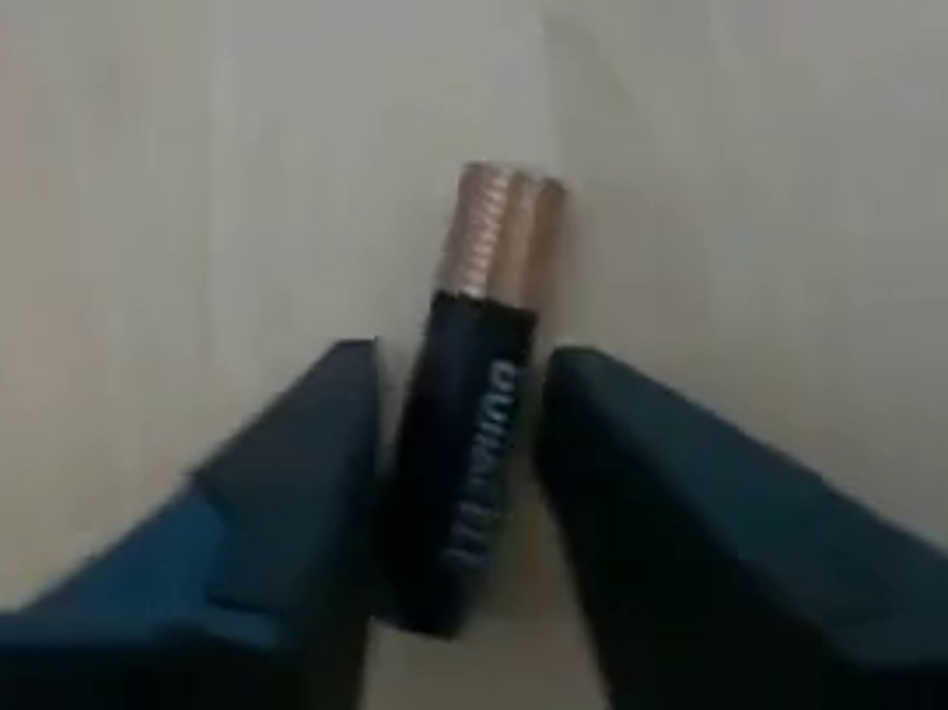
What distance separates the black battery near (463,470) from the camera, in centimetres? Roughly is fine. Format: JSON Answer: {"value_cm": 9}
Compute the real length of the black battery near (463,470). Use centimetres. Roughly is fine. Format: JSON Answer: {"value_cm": 4}
